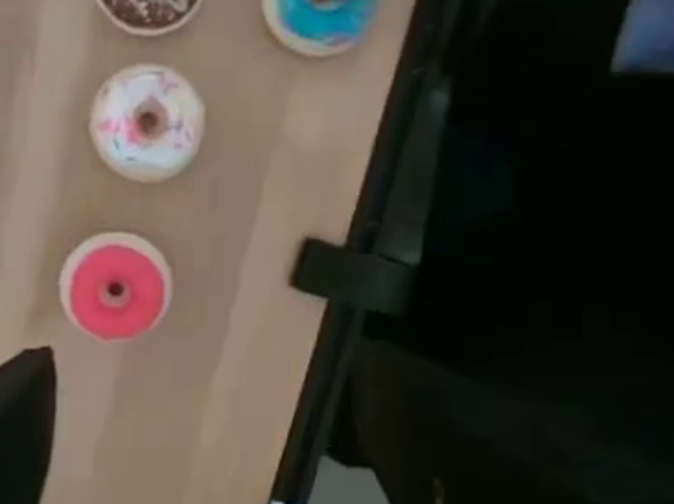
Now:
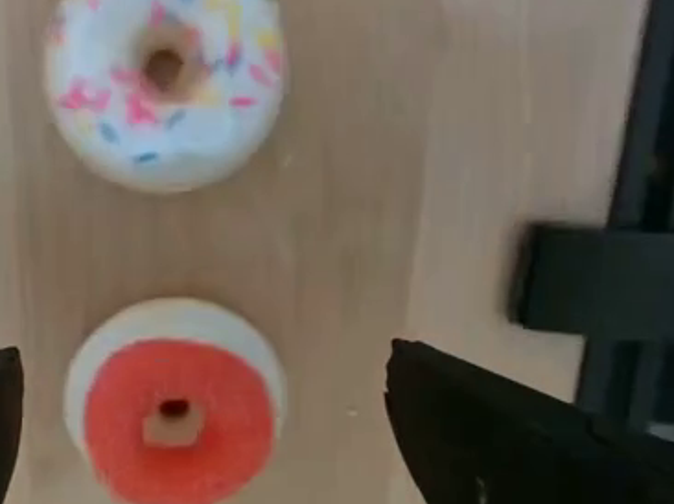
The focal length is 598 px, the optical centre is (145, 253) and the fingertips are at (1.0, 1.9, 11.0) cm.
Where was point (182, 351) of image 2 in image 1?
[129, 254]
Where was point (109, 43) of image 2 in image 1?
[126, 104]
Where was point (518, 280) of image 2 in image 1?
[296, 264]
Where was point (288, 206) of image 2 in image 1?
[192, 204]
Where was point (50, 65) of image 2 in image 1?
[97, 108]
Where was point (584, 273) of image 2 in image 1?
[329, 266]
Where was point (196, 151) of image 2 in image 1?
[153, 162]
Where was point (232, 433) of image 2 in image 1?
[143, 303]
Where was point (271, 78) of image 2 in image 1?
[193, 138]
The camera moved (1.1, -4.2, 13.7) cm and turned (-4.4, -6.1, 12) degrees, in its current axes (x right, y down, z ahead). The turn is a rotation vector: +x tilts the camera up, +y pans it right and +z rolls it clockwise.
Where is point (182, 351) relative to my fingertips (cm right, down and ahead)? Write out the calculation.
Match in image 1: (129, 254)
Lens distortion: small
Without the rotation = (129, 254) rotated by (4.4, 6.1, -12) degrees = (188, 205)
Disparity in y = 205 - 351 = -146 px
Pixels from centre = 205 - 253 = -48 px
Depth = (focal length * move down - pixels from centre * move ahead) / disparity = (598 * (-4.2) - (-48) * 13.7) / (-146) = (-2511.6 - (-657.6)) / (-146) = -1854 / (-146) = 12.7 cm
Right of the camera = (x - centre x) * depth / focal length = (182 - 145) * 12.7 / 598 = 0.8 cm
Down from the camera = (y - centre y) * depth / focal length = (351 - 253) * 12.7 / 598 = 2.1 cm
From the fingertips = (right, down, depth) - fingertips = (0.8, 2.1, 12.7) - (1.0, 1.9, 11.0) = (-0.2, 0.2, 1.7) cm
If I closed now, would that point be between the fingertips? no
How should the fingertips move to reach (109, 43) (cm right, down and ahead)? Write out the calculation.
Match in image 1: (126, 104)
Lens distortion: small
Without the rotation = (126, 104) rotated by (4.4, 6.1, -12) degrees = (153, 55)
Disparity in x = 153 - 109 = 44 px
Pixels from centre = 153 - 145 = 8 px
Depth = (focal length * move right - pixels from centre * move ahead) / disparity = (598 * 1.1 - 8 * 13.7) / 44 = (657.8 - 109.6) / 44 = 548.2 / 44 = 12.5 cm
Right of the camera = (x - centre x) * depth / focal length = (109 - 145) * 12.5 / 598 = -0.8 cm
Down from the camera = (y - centre y) * depth / focal length = (43 - 253) * 12.5 / 598 = -4.4 cm
From the fingertips = (right, down, depth) - fingertips = (-0.8, -4.4, 12.5) - (1.0, 1.9, 11.0) = (-1.8, -6.3, 1.5) cm
If I closed now, would that point be between the fingertips? no
